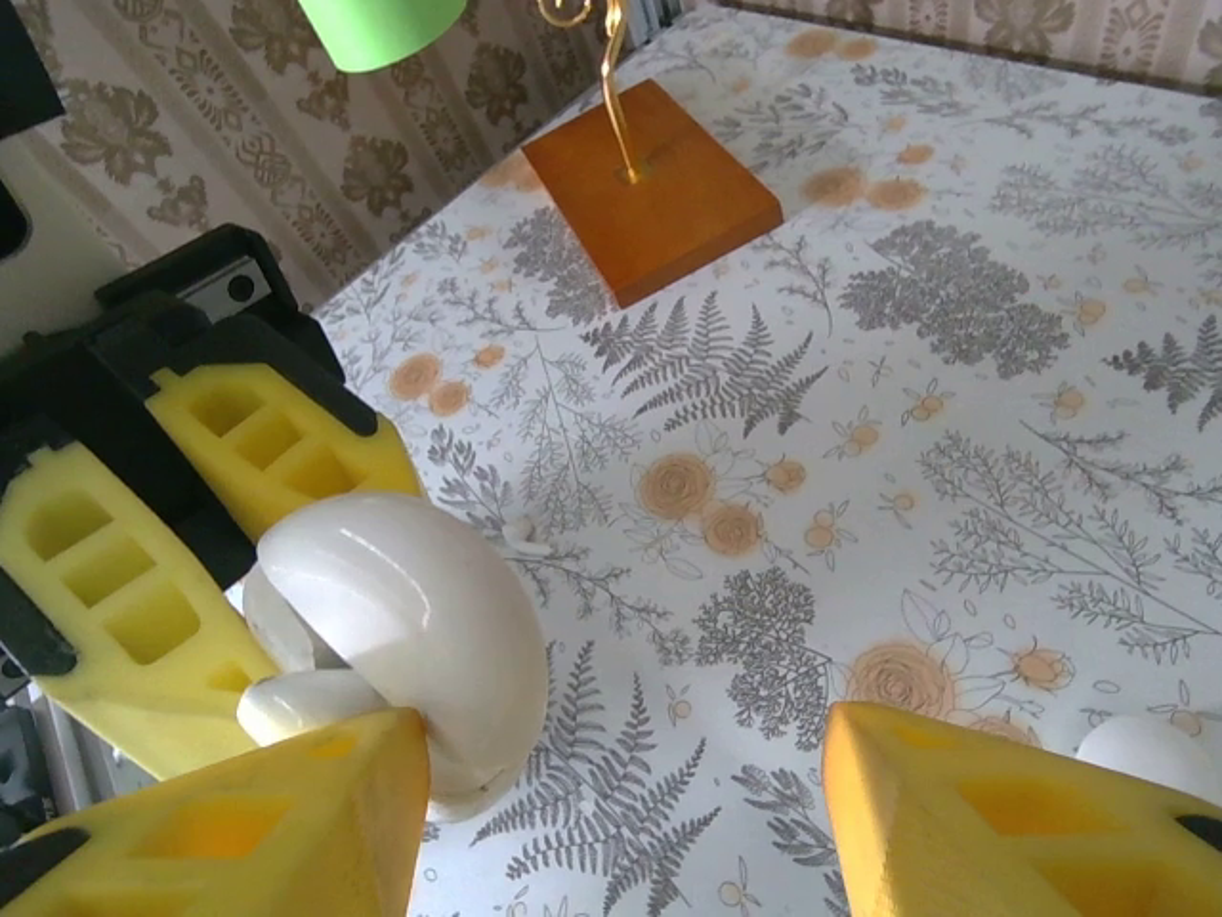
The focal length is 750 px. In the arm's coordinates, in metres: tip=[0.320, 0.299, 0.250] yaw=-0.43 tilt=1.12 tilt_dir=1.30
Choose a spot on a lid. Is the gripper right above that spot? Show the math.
Lid: pixel (392, 631)
Spot straight below the gripper: below the picture
Gap right in the picture ≈ -0.023 m
Gap up in the picture ≈ 0.009 m
Picture right, in the arm's axes = (cos(yaw), sin(yaw)) = (cos(-0.43), sin(-0.43)) = (0.909, -0.417)
Picture up, in the arm's axes = (-sin(yaw), cos(yaw)) = (0.417, 0.909)
Move = gap right × picture right + gap up × picture up = -0.023 × (0.909, -0.417) + 0.009 × (0.417, 0.909) = (-0.017, 0.018) m
Target = tip + move = (0.320, 0.299) + (-0.017, 0.018) = (0.303, 0.317) m
Length of the move = √((-0.017)² + 0.018²) = 0.025 m
Lined up (within 0.02 m)? 0.025 ≥ 0.02, so no
